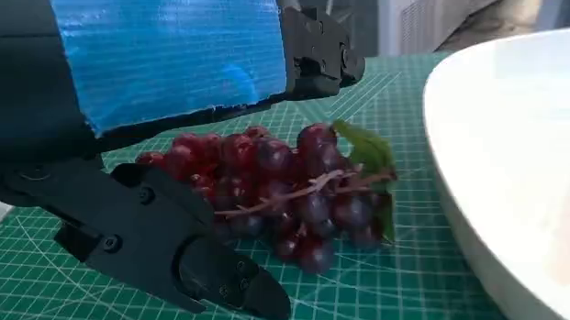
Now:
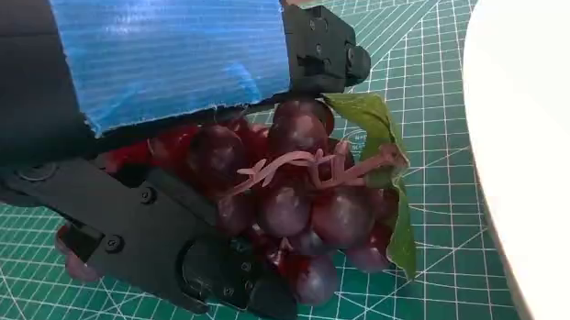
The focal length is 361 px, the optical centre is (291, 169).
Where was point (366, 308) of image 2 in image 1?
[359, 262]
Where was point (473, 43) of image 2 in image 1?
[428, 96]
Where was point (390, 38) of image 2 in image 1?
[364, 96]
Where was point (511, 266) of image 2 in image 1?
[451, 194]
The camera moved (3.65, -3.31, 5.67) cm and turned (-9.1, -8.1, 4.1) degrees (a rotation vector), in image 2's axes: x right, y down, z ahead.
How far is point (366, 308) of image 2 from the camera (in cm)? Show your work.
Same point in image 1: (359, 262)
Lens distortion: small
With the camera's turn undone = (359, 262) rotated by (9.1, 8.1, -4.1) degrees = (416, 198)
Parallax in y = 198 - 308 = -110 px
Pixels from centre = 198 - 169 = 29 px
Depth = (focal length * move down - pixels from centre * move ahead) / parallax = (361 * (-3.31) - 29 * 5.67) / (-110) = (-1194.91 - 164.43) / (-110) = -1359.34 / (-110) = 12.4 cm
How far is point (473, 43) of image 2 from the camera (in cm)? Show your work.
Same point in image 1: (428, 96)
Lens distortion: small
With the camera's turn undone = (428, 96) rotated by (9.1, 8.1, -4.1) degrees = (491, 13)
Parallax in y = 13 - 43 = -30 px
Pixels from centre = 13 - 169 = -156 px
Depth = (focal length * move down - pixels from centre * move ahead) / parallax = (361 * (-3.31) - (-156) * 5.67) / (-30) = (-1194.91 - (-884.52)) / (-30) = -310.39 / (-30) = 10.3 cm
